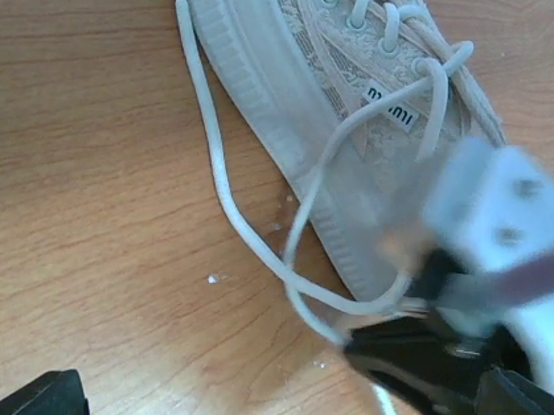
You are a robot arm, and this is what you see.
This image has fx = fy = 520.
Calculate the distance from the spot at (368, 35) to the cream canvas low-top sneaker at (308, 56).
Close to 2.7 cm.
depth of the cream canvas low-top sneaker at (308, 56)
Its depth is about 20.1 cm.
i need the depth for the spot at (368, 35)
Roughly 20.8 cm.
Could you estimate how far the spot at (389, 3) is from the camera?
About 21.3 cm from the camera.
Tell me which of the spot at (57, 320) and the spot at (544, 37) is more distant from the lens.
The spot at (544, 37) is the more distant one.
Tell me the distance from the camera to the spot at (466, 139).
I'd estimate 14.5 cm.
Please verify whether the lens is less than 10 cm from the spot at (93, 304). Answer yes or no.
no
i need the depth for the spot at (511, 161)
Maybe 14.7 cm.
